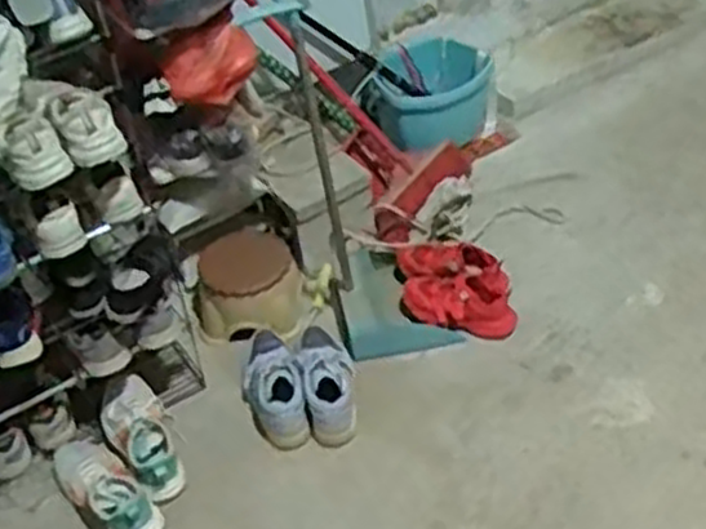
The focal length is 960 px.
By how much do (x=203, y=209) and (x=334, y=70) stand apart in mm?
540

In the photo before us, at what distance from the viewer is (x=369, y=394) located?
1.867 m

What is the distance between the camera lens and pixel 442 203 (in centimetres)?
210.2

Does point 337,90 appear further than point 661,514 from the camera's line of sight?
Yes

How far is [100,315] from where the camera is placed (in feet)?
5.639

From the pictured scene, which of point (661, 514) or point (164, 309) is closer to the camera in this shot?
point (661, 514)

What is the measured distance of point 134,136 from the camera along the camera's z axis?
6.063 ft

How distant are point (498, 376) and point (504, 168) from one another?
0.649m

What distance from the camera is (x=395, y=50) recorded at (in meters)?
2.437

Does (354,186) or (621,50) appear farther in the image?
(621,50)

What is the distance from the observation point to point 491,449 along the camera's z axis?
1729 mm

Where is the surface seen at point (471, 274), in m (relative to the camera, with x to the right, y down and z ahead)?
(0.244, 0.020, 1.959)

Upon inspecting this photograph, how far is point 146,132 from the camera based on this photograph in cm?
186.6

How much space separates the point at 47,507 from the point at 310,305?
0.669 meters

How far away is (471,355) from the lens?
190.8 cm

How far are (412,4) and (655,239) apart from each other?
880 mm

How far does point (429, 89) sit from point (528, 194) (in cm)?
38.6

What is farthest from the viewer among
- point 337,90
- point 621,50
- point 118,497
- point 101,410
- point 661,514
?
point 621,50

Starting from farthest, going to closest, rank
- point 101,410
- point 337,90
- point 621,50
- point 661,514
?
point 621,50, point 337,90, point 101,410, point 661,514

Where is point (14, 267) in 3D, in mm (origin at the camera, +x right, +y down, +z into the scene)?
(-565, 5, 1614)

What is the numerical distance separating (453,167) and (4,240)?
1.066 m

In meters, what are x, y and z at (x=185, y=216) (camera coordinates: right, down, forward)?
(-0.356, -0.103, 2.039)

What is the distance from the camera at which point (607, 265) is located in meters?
2.073
